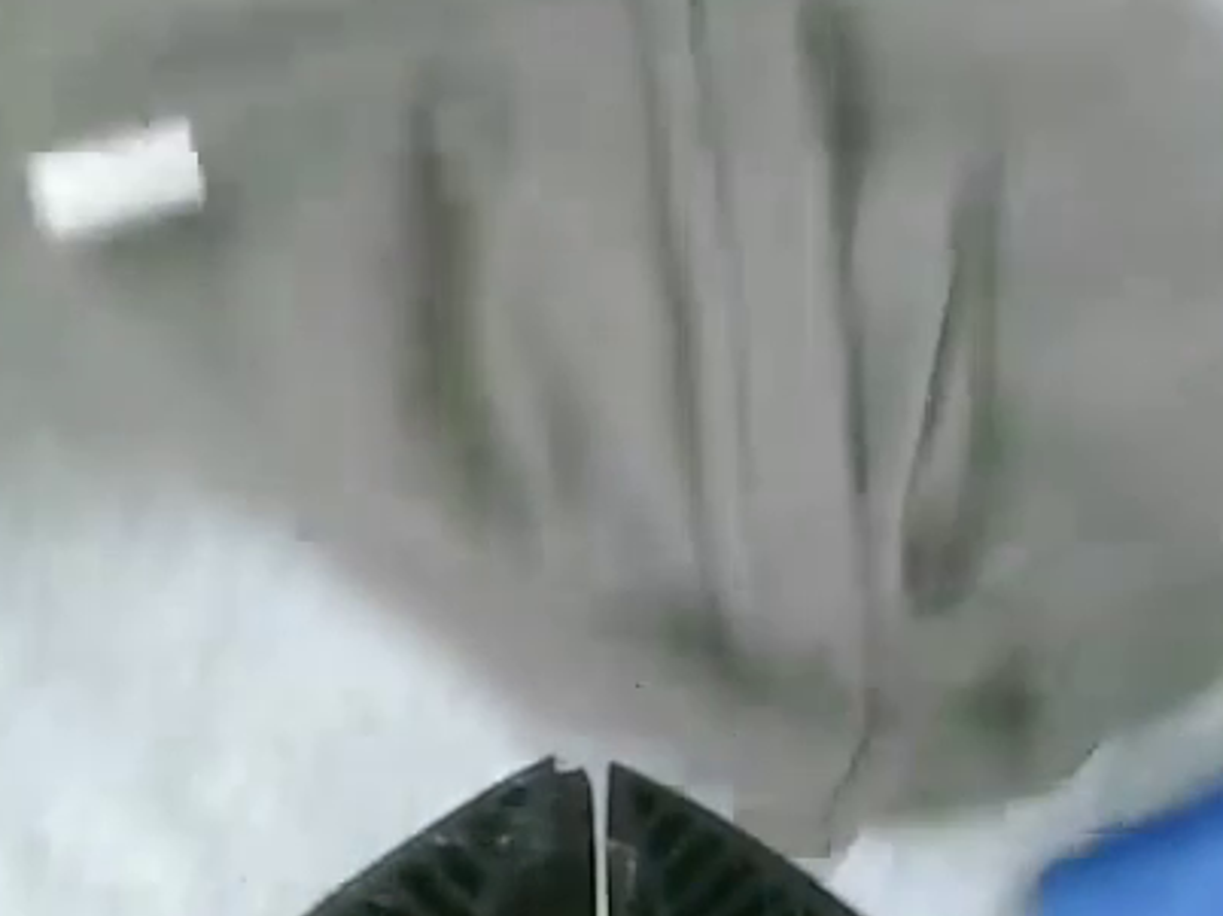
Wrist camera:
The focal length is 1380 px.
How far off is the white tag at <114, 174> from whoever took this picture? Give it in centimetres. About 17.6 centimetres.
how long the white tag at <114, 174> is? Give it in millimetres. My estimate is 23 millimetres.
